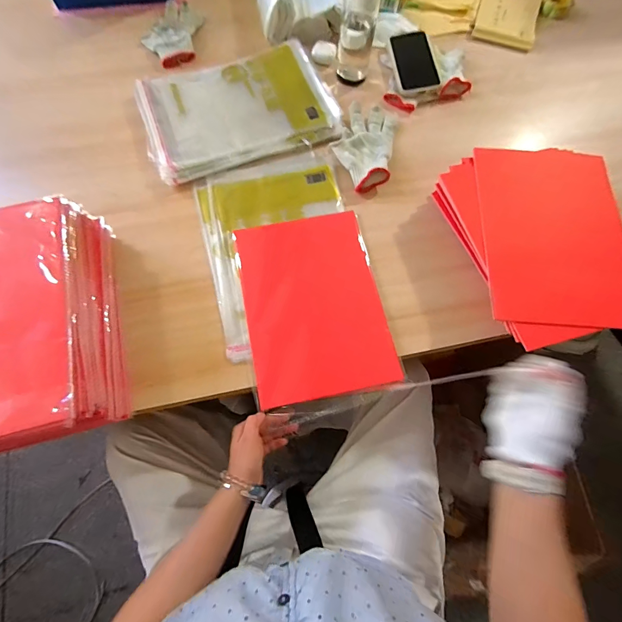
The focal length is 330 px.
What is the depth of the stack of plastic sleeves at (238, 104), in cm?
62.7
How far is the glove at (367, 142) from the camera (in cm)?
60.0
